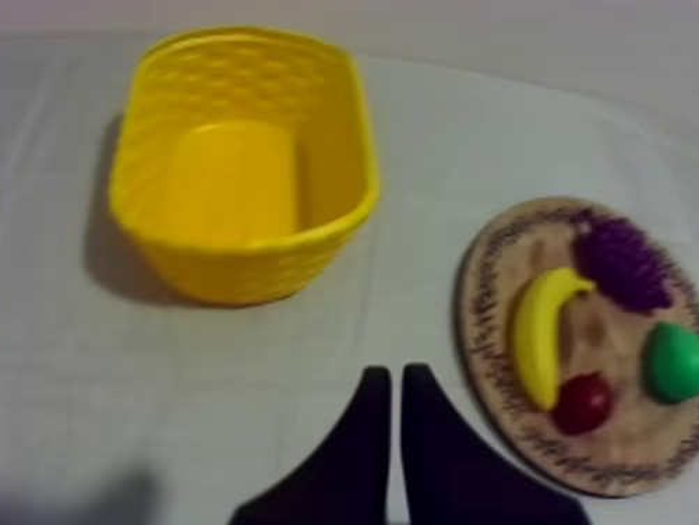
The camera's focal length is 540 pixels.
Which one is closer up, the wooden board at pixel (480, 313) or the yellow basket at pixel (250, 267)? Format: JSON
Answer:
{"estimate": "yellow basket"}
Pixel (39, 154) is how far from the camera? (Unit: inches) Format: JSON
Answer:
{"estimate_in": 18.7}
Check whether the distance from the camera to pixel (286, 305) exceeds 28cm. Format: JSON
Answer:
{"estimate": true}
